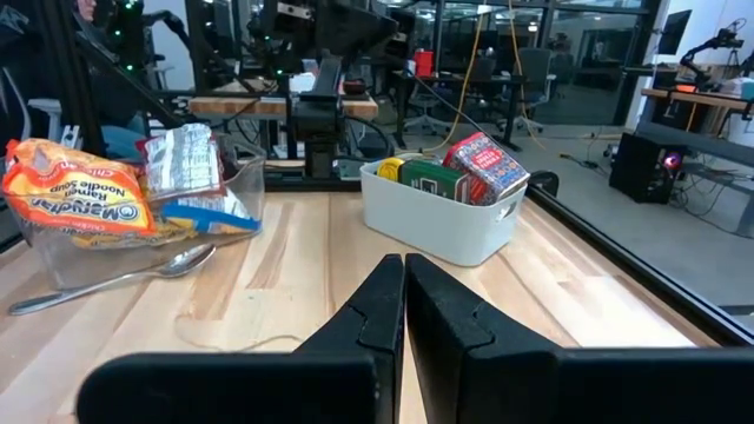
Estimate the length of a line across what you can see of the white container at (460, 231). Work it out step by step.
Physical span ≈ 19.7 cm
Edges: (364, 205), (513, 229)
Span in pixels = √((513 − 364)² + (229 − 205)²) = 151 px
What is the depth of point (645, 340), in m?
0.351
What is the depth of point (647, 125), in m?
3.266
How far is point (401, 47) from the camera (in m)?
0.480
